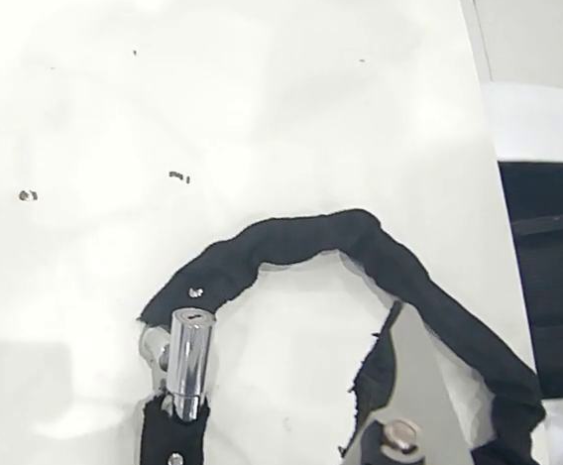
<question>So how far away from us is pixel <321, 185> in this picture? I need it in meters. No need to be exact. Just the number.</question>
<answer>0.29</answer>
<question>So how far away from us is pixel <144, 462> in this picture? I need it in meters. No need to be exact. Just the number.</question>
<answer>0.19</answer>
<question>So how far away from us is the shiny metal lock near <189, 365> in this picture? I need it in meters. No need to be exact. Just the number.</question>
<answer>0.19</answer>
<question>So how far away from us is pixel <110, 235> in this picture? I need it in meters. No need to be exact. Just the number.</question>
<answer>0.23</answer>
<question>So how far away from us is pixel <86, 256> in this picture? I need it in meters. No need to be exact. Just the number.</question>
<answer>0.22</answer>
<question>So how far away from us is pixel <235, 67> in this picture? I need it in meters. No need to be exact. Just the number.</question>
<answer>0.29</answer>
